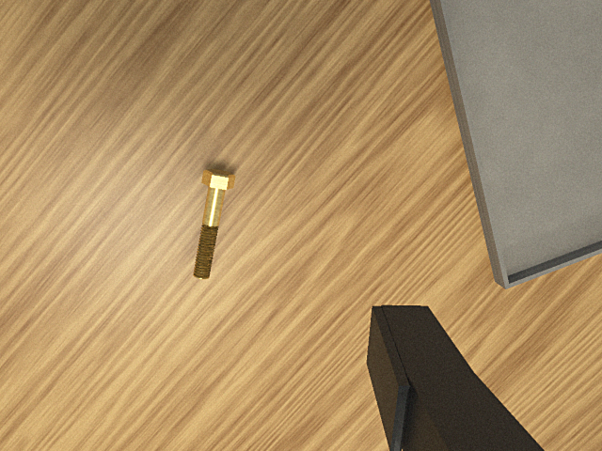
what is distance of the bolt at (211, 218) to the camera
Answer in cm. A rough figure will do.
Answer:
24 centimeters
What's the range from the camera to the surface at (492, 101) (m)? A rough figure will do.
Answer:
0.26 meters
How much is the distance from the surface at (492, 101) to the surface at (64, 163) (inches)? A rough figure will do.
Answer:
8 inches
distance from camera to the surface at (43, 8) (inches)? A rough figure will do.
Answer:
9 inches
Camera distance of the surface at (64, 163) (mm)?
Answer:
234 millimeters
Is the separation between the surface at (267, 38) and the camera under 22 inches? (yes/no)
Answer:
yes
